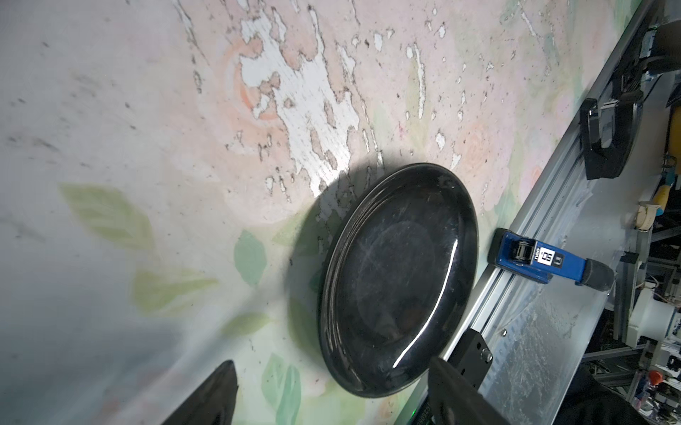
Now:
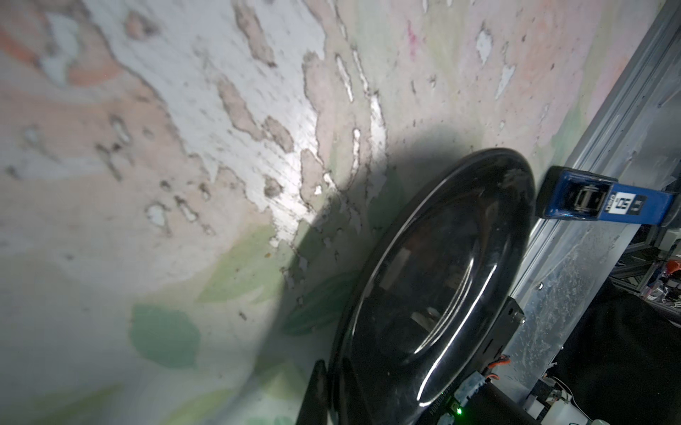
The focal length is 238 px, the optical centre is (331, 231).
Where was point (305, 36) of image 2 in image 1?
[351, 119]
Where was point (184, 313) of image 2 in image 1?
[263, 245]
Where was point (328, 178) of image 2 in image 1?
[351, 190]
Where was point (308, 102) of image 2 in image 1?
[347, 148]
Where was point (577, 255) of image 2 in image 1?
[537, 317]
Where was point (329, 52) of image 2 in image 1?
[360, 127]
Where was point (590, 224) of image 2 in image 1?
[541, 288]
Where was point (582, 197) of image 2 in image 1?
[520, 250]
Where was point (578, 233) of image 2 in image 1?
[532, 293]
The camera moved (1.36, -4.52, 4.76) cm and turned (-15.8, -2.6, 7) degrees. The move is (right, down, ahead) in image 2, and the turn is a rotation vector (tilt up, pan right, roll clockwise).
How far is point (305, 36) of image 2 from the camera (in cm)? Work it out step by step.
Match in image 1: (351, 119)
Lens distortion: small, but non-square pixels can throw off triangulation
Depth: about 6.2 cm
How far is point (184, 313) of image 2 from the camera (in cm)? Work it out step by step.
Match in image 1: (263, 245)
Lens distortion: small, but non-square pixels can throw off triangulation
Depth: about 7.1 cm
